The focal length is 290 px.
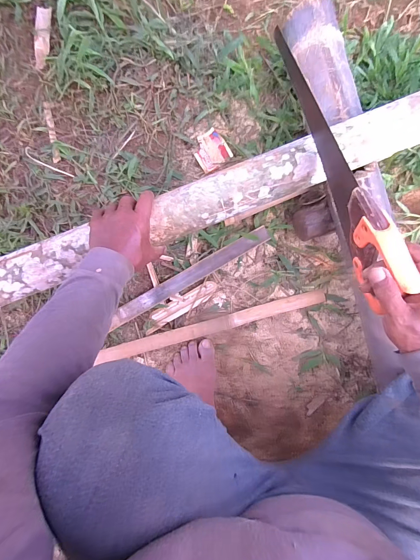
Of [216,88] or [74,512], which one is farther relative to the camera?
[216,88]

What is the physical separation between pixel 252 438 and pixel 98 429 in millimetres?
474

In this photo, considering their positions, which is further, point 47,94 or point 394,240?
point 47,94

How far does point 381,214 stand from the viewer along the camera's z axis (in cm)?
34.6

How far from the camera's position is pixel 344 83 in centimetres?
50.7

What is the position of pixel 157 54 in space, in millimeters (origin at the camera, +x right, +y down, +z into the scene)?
(-127, -545, 685)

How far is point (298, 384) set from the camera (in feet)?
2.00

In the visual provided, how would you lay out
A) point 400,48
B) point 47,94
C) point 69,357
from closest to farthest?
1. point 69,357
2. point 400,48
3. point 47,94

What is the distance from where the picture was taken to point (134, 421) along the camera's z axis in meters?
0.22

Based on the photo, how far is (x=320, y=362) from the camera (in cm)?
60.7

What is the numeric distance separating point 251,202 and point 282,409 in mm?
426

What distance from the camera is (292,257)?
0.64 meters

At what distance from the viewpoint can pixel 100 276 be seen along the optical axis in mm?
378

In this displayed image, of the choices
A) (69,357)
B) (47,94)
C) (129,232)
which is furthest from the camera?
(47,94)

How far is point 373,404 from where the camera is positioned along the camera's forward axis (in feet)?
1.54

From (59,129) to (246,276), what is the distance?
0.58m

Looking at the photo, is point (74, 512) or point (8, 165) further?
point (8, 165)

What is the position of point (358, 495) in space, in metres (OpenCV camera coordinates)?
(0.199, 0.289, 0.391)

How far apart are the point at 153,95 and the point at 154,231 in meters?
0.42

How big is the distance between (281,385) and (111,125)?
2.355 feet

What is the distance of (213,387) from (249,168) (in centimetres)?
42.7

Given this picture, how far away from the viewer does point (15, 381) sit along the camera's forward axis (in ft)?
0.89

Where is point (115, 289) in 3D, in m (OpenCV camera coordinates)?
(-0.130, 0.012, 0.398)
